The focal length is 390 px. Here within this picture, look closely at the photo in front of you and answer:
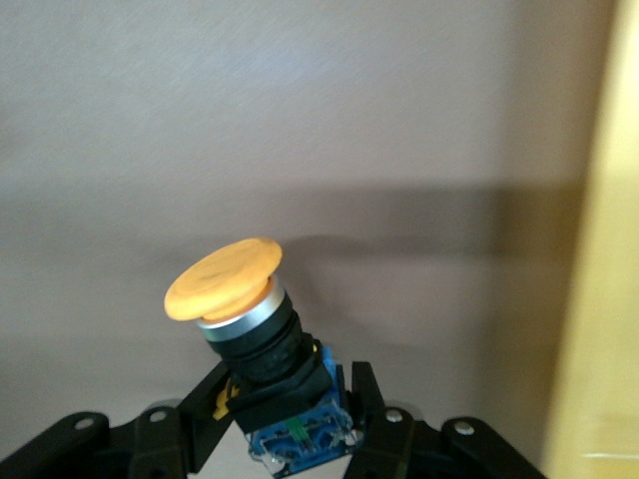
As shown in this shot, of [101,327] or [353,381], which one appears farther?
[101,327]

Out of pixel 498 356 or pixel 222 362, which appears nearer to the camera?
pixel 222 362

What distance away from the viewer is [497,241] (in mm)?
159

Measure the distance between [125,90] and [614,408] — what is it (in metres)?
0.25

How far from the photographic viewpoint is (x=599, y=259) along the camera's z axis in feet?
0.51

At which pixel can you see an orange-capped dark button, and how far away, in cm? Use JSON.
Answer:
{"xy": [262, 339], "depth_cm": 11.8}

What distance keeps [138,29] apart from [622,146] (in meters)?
0.19

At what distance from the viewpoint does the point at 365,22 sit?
14.2 cm

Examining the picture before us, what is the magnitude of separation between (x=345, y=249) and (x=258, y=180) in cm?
4.7

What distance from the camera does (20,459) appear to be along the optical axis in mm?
96

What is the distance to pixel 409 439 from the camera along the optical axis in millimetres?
106

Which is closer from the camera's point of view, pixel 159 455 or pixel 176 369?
pixel 159 455

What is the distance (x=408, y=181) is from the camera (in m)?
0.15

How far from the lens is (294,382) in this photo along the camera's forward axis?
0.12 metres

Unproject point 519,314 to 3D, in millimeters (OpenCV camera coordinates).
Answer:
(86, 32, 167)

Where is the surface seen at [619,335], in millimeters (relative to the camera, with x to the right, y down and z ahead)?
(129, 41, 166)

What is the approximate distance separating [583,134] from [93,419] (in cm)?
19.3

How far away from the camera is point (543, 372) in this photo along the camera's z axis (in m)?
0.17
